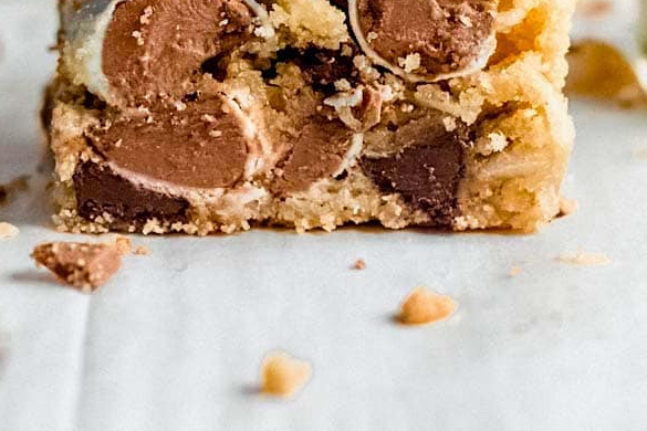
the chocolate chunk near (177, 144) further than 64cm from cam No
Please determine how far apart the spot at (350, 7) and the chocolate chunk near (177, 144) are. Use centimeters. 2.3cm
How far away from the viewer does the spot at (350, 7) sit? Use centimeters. 34.7cm
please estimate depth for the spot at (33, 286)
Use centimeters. 33.7cm
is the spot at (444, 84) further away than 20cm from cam Yes
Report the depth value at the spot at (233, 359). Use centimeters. 31.9cm
